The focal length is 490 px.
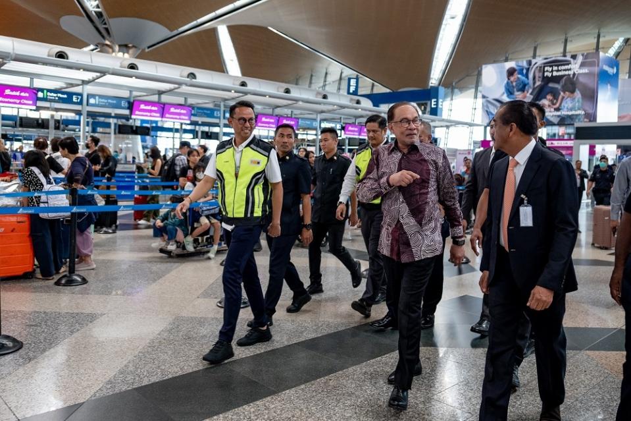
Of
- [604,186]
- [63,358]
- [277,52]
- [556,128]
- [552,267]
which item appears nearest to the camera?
[552,267]

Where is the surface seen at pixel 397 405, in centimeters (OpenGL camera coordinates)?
(45, -108, -274)

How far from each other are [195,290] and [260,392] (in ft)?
9.03

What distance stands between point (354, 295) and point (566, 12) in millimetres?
28984

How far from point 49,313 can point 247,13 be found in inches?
1090

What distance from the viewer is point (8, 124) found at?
2373cm

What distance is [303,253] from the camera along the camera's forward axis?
8.07m

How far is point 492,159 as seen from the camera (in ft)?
12.3

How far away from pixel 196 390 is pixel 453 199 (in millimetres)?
1930

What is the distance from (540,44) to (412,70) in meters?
10.1

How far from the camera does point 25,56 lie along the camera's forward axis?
10586 mm

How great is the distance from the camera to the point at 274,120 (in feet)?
66.9

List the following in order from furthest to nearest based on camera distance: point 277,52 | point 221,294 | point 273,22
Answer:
point 277,52, point 273,22, point 221,294

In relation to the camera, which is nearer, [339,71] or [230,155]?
[230,155]

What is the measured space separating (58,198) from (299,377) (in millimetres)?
4275

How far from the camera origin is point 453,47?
3481cm

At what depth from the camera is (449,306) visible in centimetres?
506

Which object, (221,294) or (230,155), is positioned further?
(221,294)

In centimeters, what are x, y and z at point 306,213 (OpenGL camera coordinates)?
(-8, -2, -418)

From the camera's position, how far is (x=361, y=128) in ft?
80.0

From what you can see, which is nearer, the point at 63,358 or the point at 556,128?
the point at 63,358

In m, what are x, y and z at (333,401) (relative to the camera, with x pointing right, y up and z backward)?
(0.11, -1.09, -2.82)

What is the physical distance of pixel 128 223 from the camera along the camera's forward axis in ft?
37.1
